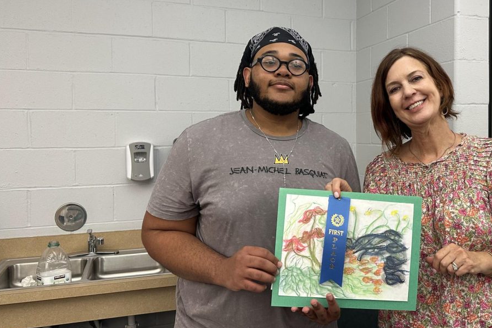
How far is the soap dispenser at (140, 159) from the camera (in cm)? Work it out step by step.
Endpoints: (140, 141), (140, 181)
Actual size ≈ 21.5 cm
Apparent size = 181 − 141 = 40 px
Focal length ≈ 470 px
Depth = focal length × actual size / apparent size = 470 × 21.5 / 40 = 252.6 cm
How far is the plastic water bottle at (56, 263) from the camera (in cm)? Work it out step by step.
Endpoints: (53, 241), (53, 284)
Actual size ≈ 20.2 cm
Apparent size = 284 − 241 = 43 px
Depth = focal length × actual size / apparent size = 470 × 20.2 / 43 = 220.8 cm
